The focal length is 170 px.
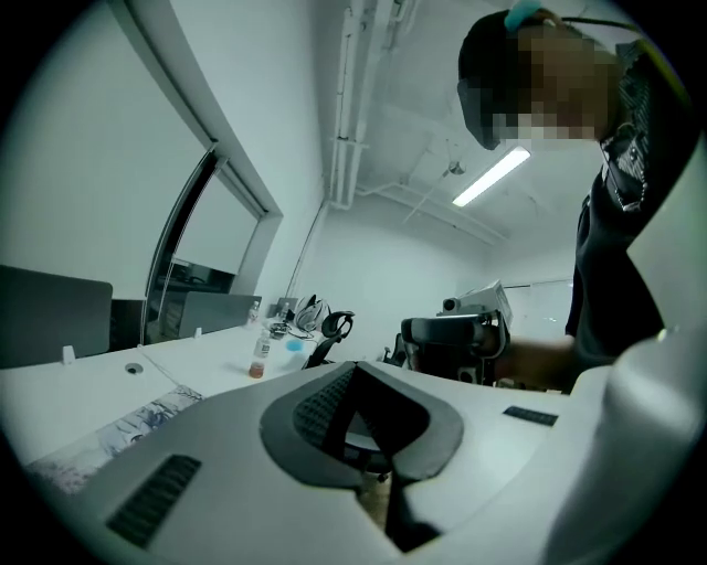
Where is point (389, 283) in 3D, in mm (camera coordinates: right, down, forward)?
(672, -10, 3004)

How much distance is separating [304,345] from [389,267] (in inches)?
85.92

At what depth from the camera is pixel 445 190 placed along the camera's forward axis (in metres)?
2.31

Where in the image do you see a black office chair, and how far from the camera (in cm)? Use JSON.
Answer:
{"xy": [330, 328], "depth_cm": 88.5}

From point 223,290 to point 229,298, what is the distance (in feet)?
1.79

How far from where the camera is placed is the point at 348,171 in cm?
208.9

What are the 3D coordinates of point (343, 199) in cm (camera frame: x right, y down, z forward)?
(-17.0, -150.1, 276.8)

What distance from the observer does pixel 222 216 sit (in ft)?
3.13

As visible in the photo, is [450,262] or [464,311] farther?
[450,262]

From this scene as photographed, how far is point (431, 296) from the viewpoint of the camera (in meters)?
3.07

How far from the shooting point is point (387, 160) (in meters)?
2.18

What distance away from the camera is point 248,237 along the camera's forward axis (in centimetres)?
135.9

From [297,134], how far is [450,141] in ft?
5.52

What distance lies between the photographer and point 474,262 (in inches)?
127.42

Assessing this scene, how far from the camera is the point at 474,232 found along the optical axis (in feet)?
9.97

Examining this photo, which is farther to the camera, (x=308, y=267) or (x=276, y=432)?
(x=308, y=267)

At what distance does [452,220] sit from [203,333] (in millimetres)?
3981

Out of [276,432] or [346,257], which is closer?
[276,432]
